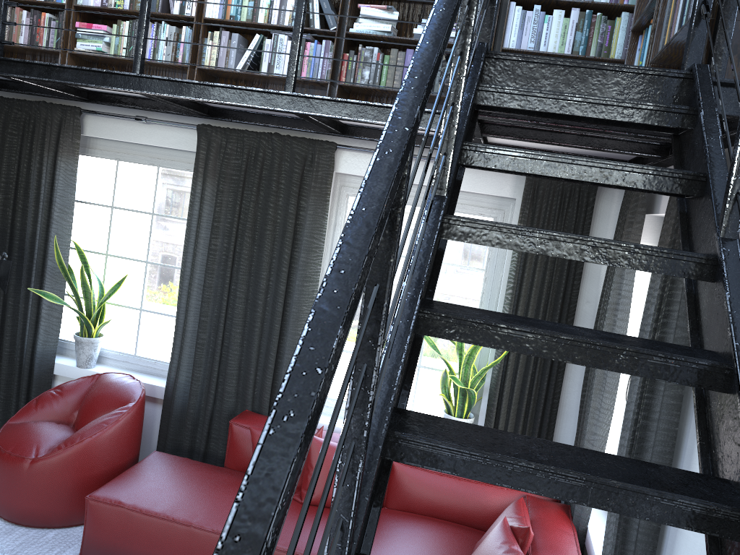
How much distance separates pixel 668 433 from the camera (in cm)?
215

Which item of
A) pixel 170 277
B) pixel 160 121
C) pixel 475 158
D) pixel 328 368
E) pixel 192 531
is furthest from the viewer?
pixel 170 277

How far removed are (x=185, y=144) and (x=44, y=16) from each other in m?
1.19

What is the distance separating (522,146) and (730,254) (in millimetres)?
2614

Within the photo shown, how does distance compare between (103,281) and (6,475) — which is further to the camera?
(103,281)

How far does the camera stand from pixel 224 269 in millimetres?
4162

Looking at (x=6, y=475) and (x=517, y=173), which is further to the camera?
(x=6, y=475)

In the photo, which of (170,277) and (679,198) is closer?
(679,198)

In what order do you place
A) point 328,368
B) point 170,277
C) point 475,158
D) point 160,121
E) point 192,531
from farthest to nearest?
point 170,277 → point 160,121 → point 192,531 → point 475,158 → point 328,368

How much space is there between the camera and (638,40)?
9.47ft

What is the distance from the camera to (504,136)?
291 centimetres

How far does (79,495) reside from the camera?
3.57 meters

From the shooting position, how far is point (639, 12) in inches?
113

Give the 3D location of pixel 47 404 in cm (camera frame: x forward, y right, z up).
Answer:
(401, -202, -95)

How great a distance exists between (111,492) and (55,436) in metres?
0.62

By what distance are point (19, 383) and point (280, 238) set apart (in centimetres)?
218

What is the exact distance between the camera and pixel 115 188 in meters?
4.53

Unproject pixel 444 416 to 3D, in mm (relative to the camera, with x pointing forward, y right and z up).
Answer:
(3958, 458, -1019)

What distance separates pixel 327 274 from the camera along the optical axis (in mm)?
614

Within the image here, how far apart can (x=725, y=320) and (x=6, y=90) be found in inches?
185

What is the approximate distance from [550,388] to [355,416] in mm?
3162

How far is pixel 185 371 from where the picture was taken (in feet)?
13.8

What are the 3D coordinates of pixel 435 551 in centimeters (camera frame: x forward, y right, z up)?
(317, 32, -149)
